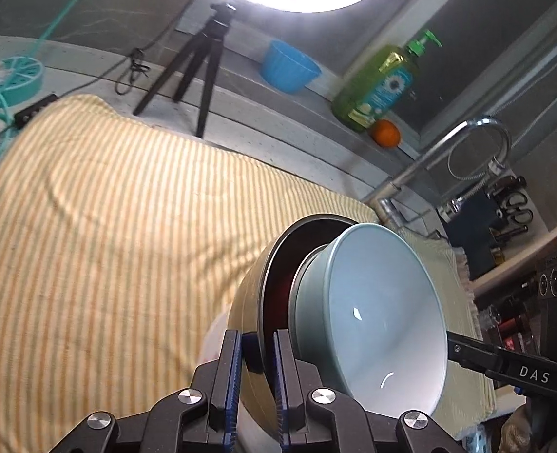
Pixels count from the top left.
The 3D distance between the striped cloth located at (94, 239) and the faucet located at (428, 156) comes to fifty centimetres.
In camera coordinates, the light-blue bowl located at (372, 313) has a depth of fifteen centimetres.
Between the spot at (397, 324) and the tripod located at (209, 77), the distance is thirty-seven centimetres.
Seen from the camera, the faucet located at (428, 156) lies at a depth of forty-six centimetres.
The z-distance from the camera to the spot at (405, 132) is seventy-eight centimetres.
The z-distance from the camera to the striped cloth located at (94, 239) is twenty-two centimetres.
